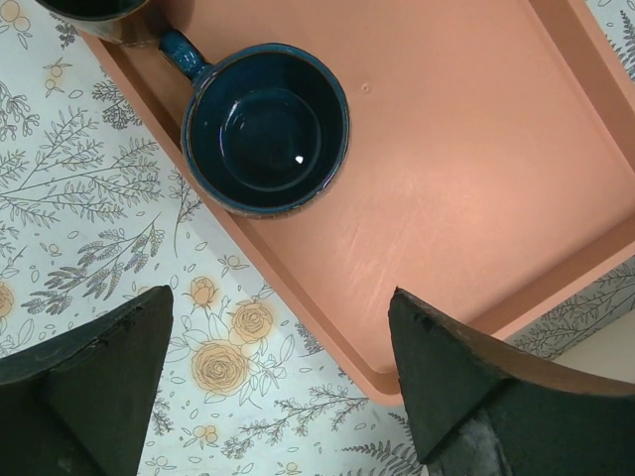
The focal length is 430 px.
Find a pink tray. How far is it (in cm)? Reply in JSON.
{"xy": [514, 180], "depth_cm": 26.4}
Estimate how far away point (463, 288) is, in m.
0.275
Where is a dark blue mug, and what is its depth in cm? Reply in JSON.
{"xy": [265, 121], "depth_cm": 22.8}
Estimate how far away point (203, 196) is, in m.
0.245
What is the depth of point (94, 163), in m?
0.273
